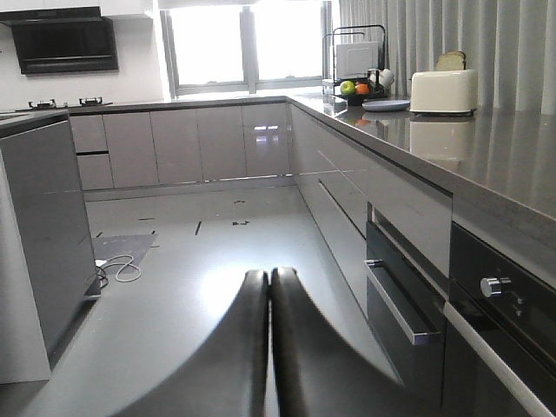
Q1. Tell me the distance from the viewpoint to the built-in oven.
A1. The built-in oven sits 27.7 in from the camera.

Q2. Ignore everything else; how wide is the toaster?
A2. The toaster is roughly 5.8 in across.

